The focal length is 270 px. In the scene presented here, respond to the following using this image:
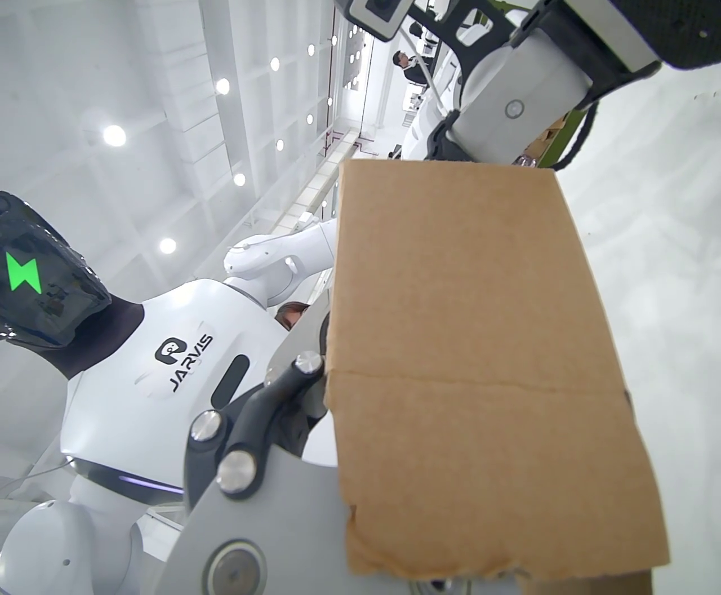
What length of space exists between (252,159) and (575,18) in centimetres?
617.5

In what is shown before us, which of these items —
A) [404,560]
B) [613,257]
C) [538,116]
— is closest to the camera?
[404,560]

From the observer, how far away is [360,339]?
0.203 ft

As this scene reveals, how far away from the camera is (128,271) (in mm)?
4119

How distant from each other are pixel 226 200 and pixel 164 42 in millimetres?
2518

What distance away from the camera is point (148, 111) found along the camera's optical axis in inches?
147.38

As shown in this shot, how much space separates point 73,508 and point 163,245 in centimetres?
509.0

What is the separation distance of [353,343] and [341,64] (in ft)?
27.21

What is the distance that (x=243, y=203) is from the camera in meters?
5.67

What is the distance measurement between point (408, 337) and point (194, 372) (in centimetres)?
32.5

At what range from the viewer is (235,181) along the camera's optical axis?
530.9 cm

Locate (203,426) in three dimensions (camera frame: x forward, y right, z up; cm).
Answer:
(6.8, -3.8, -3.7)

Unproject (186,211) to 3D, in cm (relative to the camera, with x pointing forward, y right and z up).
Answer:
(454.2, -279.1, 126.1)

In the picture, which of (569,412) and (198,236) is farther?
(198,236)

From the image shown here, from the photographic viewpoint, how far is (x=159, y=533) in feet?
13.13

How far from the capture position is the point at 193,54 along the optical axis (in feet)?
12.54

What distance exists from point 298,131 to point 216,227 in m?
3.11

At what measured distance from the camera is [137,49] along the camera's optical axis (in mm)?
3318

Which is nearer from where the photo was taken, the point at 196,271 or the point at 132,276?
the point at 132,276

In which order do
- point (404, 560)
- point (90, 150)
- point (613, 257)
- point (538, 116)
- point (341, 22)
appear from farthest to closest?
1. point (341, 22)
2. point (90, 150)
3. point (613, 257)
4. point (538, 116)
5. point (404, 560)

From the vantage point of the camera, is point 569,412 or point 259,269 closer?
point 569,412

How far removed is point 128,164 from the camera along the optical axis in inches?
147.96

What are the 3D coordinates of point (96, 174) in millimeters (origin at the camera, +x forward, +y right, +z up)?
(3442, -3424, 1487)
